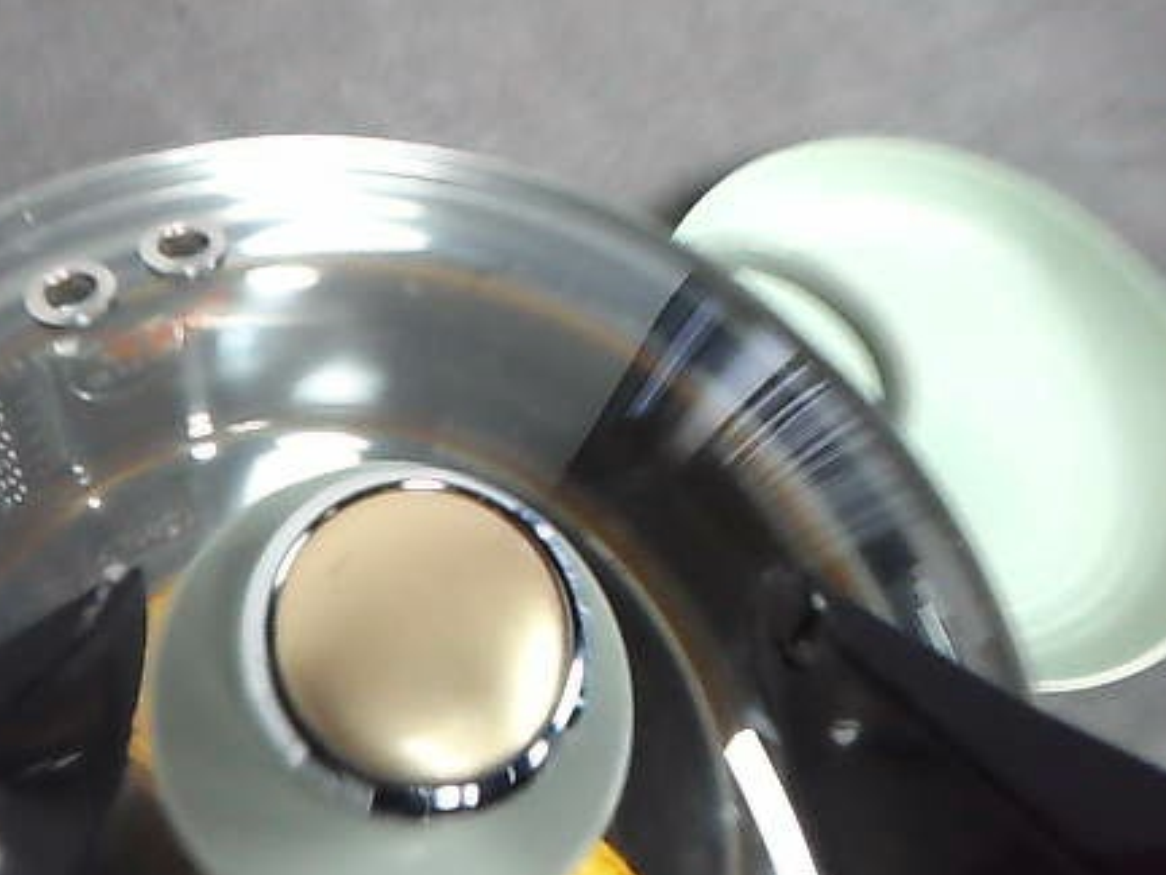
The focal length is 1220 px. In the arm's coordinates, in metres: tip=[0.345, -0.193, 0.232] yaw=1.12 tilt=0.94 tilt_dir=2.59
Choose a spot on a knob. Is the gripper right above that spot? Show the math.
Knob: pixel (419, 644)
Spot straight below the gripper: (424, 682)
Gap right in the image ≈ 0.000 m
Gap up in the image ≈ 0.005 m
Image right, in the arm's axes = (cos(yaw), sin(yaw)) = (cos(1.12), sin(1.12)) = (0.436, 0.900)
Image up, in the arm's axes = (-sin(yaw), cos(yaw)) = (-0.900, 0.436)
Move = gap right * image right + gap up * image up = 0.000 * (0.436, 0.900) + 0.005 * (-0.900, 0.436) = (-0.005, 0.002) m
Goal = tip + move = (0.345, -0.193) + (-0.005, 0.002) = (0.340, -0.191) m
Distance to move = sqrt((-0.005)^2 + 0.002^2) = 0.005 m
Lined up (within 0.02 m)? 0.005 < 0.02, so yes
